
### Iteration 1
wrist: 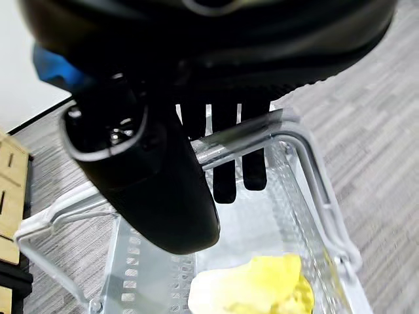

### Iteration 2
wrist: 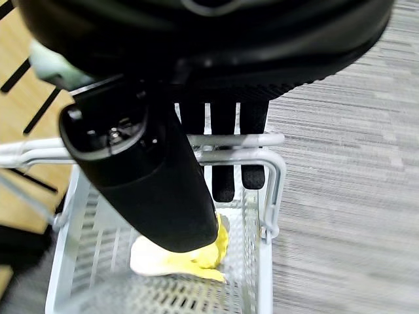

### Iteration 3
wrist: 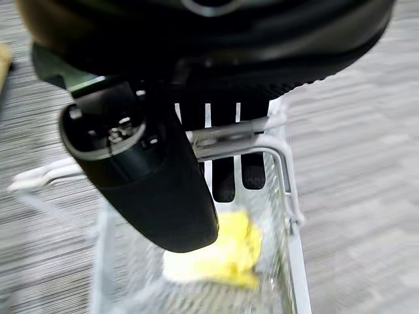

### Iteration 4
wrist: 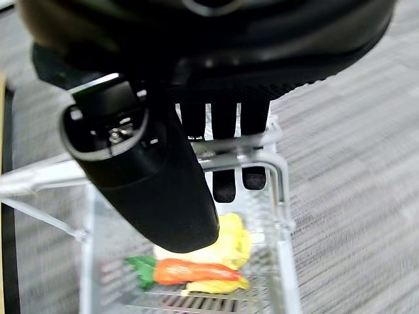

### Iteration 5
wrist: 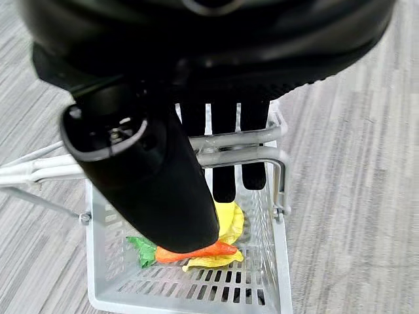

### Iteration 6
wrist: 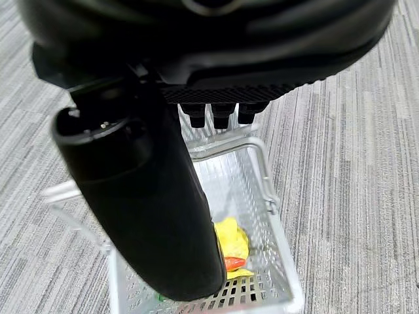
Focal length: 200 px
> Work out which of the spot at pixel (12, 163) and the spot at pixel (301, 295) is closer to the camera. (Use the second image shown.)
Going with the spot at pixel (12, 163).
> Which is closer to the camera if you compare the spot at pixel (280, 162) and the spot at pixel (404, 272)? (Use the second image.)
The spot at pixel (280, 162), it seems.
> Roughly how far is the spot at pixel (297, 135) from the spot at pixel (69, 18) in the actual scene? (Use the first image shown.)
About 100 mm apart.
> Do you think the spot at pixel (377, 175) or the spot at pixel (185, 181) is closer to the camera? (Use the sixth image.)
The spot at pixel (185, 181) is the nearer one.
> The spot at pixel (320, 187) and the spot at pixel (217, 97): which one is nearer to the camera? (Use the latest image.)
Pretty sure it's the spot at pixel (217, 97).
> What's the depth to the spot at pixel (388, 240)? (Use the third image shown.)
It's about 582 mm away.
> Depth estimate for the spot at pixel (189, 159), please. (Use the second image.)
I'd say 69 mm.
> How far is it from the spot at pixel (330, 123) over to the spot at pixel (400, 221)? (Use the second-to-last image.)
It comes to 344 mm.
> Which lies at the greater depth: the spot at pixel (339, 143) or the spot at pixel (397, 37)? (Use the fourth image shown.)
I think the spot at pixel (397, 37).
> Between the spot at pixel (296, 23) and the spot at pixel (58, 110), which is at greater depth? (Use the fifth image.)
The spot at pixel (58, 110) is farther.
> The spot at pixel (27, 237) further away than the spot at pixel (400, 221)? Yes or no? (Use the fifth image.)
Yes.
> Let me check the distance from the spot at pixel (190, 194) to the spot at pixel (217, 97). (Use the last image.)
It comes to 37 mm.
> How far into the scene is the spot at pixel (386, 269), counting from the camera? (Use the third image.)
The camera is 544 mm from the spot at pixel (386, 269).
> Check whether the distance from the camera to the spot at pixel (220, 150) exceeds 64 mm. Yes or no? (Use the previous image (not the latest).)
Yes.
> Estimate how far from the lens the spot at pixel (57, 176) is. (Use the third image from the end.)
115 mm, roughly.
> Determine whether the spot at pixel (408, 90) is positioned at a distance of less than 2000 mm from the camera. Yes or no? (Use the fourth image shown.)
Yes.
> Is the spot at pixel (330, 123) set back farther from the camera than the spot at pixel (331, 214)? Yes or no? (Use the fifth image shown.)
Yes.
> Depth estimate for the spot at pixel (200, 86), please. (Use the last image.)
62 mm or so.
